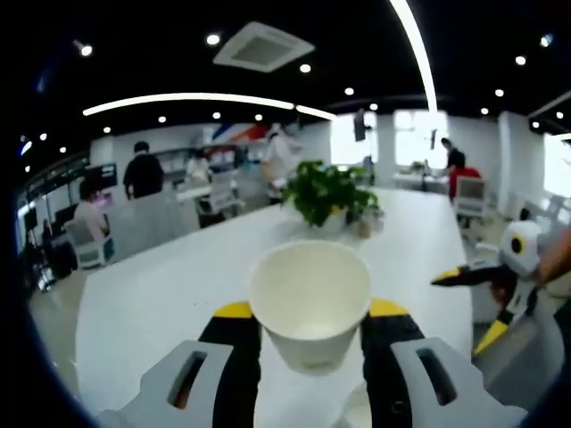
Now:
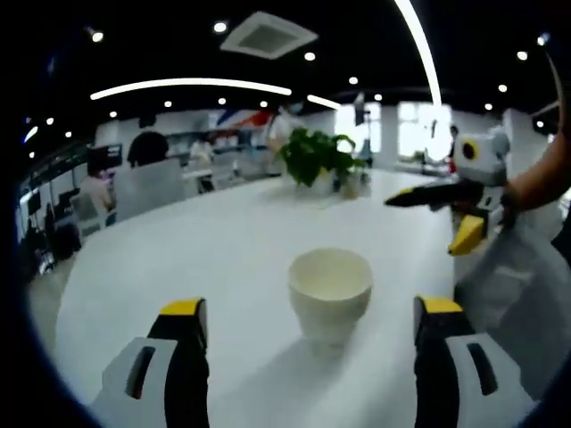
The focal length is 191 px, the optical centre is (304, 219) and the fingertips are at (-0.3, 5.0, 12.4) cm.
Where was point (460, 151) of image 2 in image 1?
[508, 241]
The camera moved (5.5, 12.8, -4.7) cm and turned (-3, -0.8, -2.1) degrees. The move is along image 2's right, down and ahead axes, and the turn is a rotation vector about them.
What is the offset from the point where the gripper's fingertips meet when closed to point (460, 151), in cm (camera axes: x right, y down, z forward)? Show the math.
Same point in image 1: (508, 241)
Lens distortion: too large to triangulate
Depth ≈ 18.4 cm
Right of the camera ≈ 21.6 cm
Down from the camera ≈ -9.5 cm
From the fingertips = (right, down, depth) − fingertips = (21.6, -9.5, 18.4) − (-0.3, 5.0, 12.4) = (21.9, -14.5, 6.0) cm
Would the fingertips close on that exact spot? no
